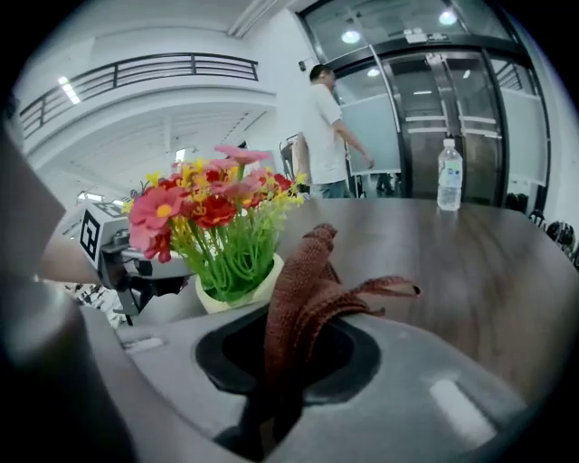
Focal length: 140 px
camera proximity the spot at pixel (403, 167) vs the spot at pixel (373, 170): the spot at pixel (403, 167)
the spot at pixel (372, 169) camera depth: 195 cm
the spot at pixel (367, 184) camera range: 218 cm
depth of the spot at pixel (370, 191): 221 cm
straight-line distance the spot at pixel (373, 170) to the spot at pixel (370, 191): 40 cm
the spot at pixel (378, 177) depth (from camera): 199 cm
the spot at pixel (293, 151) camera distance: 194 cm
